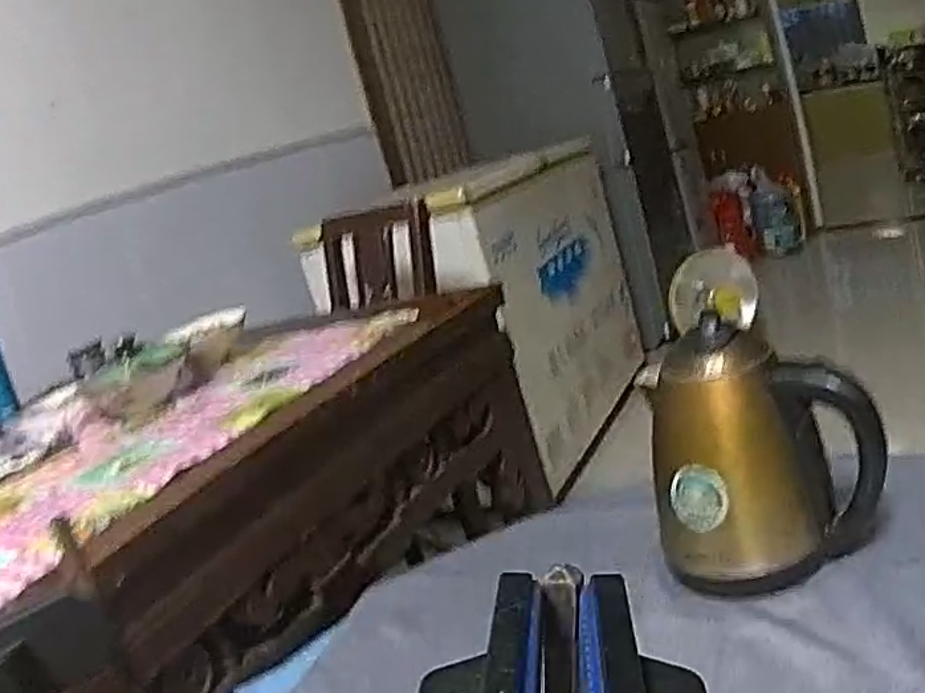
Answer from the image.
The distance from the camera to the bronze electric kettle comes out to 64.4 centimeters.
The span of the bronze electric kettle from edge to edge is 19.5 centimeters.
